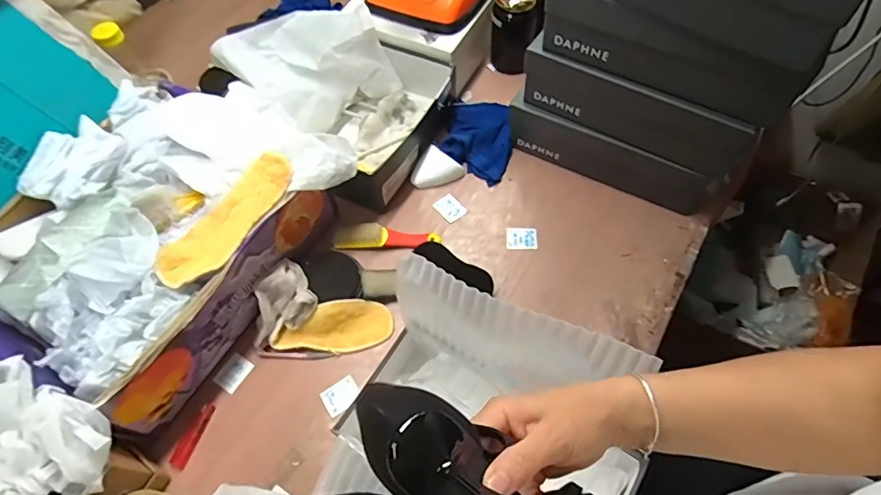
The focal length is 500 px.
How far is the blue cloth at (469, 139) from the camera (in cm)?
83.2
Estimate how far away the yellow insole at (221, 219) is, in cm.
61.0
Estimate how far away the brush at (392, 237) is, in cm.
75.2
